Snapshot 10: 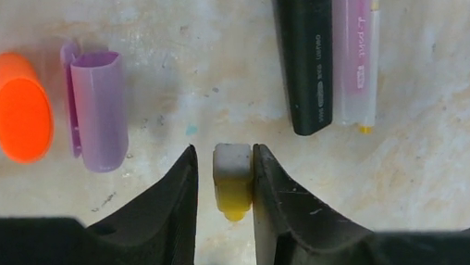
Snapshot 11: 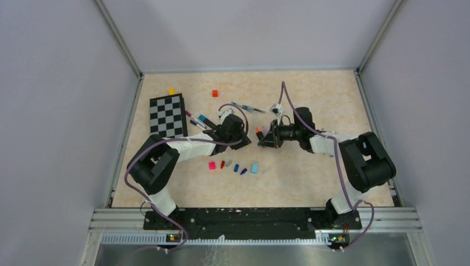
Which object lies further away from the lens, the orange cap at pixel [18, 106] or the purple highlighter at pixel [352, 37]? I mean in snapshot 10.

the purple highlighter

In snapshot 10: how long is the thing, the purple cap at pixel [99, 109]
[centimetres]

4.1 cm

